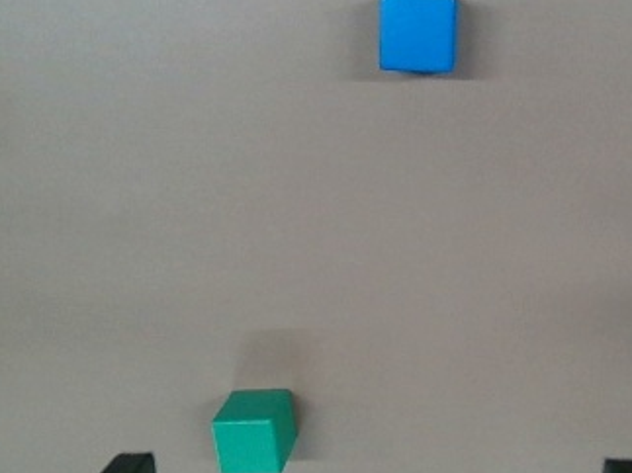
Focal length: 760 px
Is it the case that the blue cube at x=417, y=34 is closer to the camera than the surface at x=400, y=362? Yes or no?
Yes

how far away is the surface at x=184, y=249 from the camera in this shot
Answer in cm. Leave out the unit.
62

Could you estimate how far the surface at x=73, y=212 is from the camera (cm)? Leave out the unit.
63

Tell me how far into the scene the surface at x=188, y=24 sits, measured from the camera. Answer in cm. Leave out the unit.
57

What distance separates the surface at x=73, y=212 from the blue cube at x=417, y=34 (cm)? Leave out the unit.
31

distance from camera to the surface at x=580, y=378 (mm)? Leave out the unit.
583

